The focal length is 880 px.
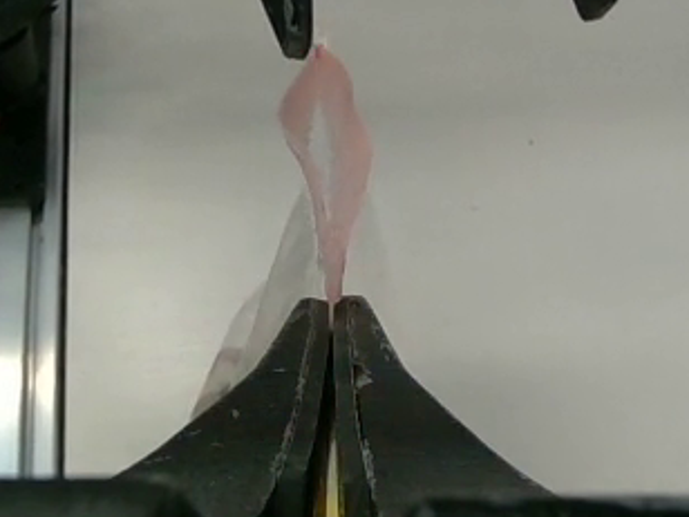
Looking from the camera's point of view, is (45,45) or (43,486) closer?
(43,486)

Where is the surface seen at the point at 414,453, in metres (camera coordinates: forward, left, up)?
(0.087, -0.007, -0.019)

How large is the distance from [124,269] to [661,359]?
1.143ft

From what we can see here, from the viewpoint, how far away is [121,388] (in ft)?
1.679

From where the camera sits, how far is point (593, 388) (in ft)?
1.809

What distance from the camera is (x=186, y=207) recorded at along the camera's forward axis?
0.586m

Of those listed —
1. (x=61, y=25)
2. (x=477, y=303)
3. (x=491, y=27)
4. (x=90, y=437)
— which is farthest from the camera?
(x=491, y=27)

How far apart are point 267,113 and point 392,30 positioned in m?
0.140

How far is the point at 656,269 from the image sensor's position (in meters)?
0.608

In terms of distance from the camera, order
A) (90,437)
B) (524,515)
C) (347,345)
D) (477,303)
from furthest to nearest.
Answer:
(477,303) > (90,437) > (347,345) > (524,515)

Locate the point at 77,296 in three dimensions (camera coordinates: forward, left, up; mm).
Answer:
(539, 163, -23)

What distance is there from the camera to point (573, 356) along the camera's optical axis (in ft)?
1.842

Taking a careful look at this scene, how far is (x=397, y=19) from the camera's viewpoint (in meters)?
0.711

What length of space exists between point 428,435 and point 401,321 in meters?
0.465

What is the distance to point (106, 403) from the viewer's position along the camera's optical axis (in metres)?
0.505

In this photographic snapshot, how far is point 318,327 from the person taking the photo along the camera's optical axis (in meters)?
0.129

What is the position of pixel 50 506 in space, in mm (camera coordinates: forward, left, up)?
(35, 11, -10)

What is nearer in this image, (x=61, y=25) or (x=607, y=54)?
(x=61, y=25)

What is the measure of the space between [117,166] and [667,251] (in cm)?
38.8

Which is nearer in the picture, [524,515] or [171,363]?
[524,515]

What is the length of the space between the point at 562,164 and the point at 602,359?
159 mm

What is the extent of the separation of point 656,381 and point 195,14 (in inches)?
17.12

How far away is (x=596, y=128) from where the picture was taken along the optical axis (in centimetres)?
67.4
